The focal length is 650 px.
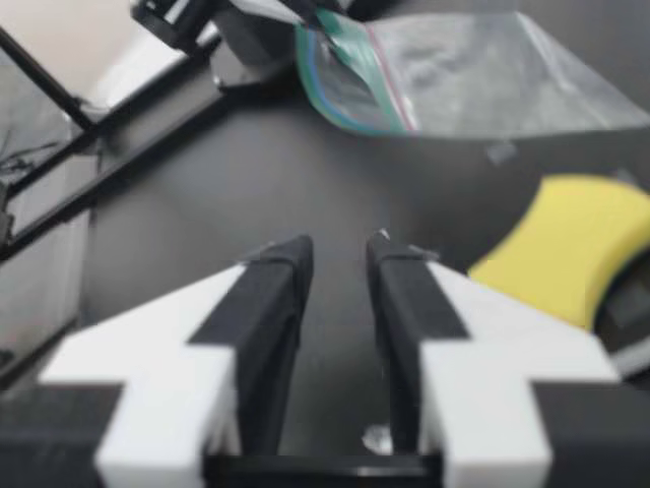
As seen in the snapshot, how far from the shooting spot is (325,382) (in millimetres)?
432

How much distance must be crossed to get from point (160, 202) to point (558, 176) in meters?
0.452

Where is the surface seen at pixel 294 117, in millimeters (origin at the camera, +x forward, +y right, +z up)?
(684, -30, 144)

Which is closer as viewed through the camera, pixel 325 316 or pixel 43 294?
pixel 325 316

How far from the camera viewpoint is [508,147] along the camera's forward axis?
473mm

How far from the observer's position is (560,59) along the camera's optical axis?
48.2cm

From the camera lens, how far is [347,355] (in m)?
0.435

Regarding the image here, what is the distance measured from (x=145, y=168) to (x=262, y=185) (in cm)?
24.7

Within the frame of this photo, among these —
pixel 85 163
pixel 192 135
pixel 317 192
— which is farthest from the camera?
pixel 85 163

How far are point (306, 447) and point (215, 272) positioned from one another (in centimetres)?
21.9

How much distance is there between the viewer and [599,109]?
44.5 centimetres

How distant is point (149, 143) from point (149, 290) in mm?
264

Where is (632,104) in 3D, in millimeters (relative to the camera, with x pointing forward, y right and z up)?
(434, 208, 100)

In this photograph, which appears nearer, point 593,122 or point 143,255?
point 593,122

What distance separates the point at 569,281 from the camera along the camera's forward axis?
36.8 cm

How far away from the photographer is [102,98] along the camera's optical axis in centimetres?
102.7

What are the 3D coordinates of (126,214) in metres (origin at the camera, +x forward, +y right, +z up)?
(0.761, -0.230, 0.046)

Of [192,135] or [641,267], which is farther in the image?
[192,135]

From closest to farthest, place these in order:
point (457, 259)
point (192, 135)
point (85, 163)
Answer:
point (457, 259) < point (192, 135) < point (85, 163)

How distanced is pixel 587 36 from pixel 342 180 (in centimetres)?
22.5

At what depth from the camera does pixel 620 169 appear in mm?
409

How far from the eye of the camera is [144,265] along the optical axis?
65.9cm

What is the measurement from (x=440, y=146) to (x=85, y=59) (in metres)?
0.698
